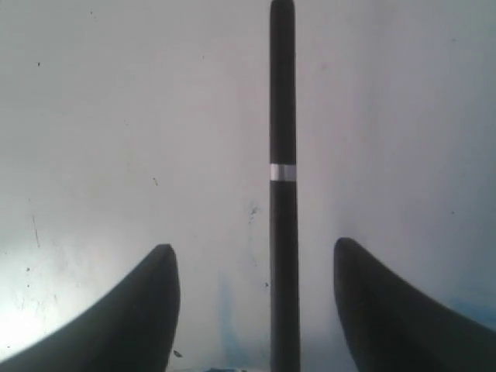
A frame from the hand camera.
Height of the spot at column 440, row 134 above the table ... 0.0 inches
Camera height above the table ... 6.0 inches
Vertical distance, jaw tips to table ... 2.1 inches
